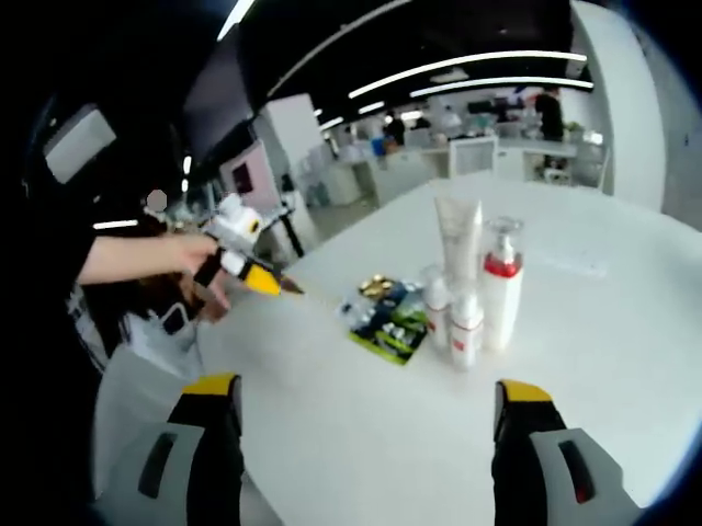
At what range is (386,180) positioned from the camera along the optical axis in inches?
111.33

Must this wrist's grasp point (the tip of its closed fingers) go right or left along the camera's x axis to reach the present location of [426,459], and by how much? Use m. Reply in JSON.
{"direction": "right", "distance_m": 0.051}

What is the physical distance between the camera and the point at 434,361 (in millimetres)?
278

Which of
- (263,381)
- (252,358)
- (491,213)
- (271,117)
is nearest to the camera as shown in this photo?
(263,381)

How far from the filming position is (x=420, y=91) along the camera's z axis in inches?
151.42

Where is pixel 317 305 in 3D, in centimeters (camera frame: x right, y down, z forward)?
(-9.4, 6.2, 45.9)

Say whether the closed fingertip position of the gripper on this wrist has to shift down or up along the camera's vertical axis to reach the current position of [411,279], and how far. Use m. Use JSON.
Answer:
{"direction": "up", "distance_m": 0.044}

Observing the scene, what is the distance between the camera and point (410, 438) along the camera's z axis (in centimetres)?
20.0

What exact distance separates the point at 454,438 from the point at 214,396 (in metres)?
0.23

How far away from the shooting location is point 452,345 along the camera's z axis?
0.790 feet

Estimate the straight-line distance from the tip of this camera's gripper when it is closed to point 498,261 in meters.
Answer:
0.15

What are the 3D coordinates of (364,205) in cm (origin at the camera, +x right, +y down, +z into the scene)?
(0.3, -107.6, 353.3)

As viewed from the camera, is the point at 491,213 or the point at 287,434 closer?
the point at 287,434

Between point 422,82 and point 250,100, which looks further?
point 422,82

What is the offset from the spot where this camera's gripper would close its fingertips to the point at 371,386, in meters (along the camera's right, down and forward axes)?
(-0.003, 0.088, 0.147)

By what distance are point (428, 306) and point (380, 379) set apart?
0.381ft

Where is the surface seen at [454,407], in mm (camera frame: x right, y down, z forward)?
(101, 149, 216)

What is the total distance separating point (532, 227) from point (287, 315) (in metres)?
0.61

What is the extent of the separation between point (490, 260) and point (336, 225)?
302.7cm

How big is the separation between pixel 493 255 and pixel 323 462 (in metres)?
0.29

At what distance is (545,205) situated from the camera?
54.4cm

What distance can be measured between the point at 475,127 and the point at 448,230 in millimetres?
5200

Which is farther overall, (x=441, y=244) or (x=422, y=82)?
(x=422, y=82)

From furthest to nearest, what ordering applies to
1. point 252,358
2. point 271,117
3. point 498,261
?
point 271,117, point 252,358, point 498,261

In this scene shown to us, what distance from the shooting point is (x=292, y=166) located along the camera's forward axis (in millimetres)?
3932

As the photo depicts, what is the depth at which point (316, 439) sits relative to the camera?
22.3 centimetres

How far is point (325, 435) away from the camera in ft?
0.74
